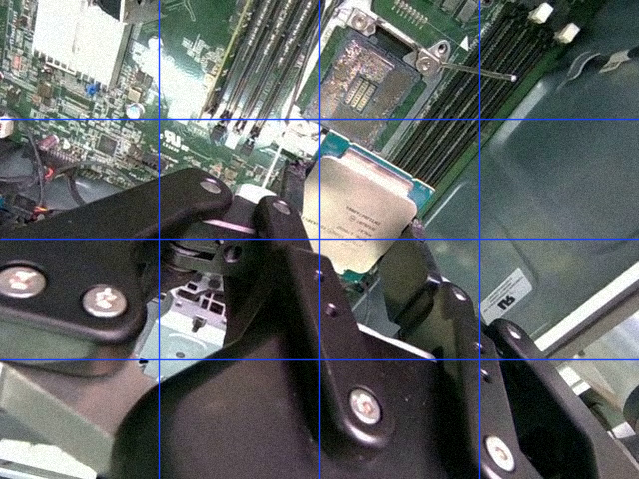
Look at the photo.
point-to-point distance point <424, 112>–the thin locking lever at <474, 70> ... 41 millimeters
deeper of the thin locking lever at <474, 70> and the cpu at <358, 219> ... the thin locking lever
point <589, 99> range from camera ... 204 millimeters
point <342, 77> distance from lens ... 240 millimeters
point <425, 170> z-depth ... 272 millimeters
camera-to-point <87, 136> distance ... 264 millimeters
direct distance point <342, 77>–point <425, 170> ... 85 millimeters
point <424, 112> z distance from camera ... 253 millimeters
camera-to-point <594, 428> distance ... 87 millimeters
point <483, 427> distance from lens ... 71 millimeters
